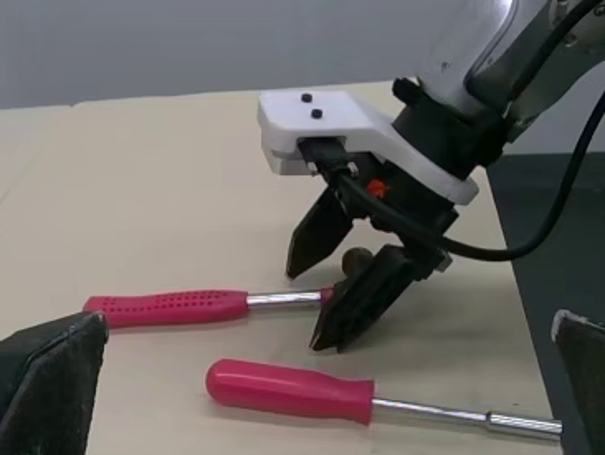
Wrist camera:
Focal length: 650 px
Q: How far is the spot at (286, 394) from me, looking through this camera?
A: Its depth is about 31.4 cm.
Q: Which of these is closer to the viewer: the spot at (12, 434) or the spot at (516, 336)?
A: The spot at (12, 434) is in front.
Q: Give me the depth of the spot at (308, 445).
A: Roughly 30.5 cm.
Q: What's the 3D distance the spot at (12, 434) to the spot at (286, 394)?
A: About 25.8 cm, straight-line.
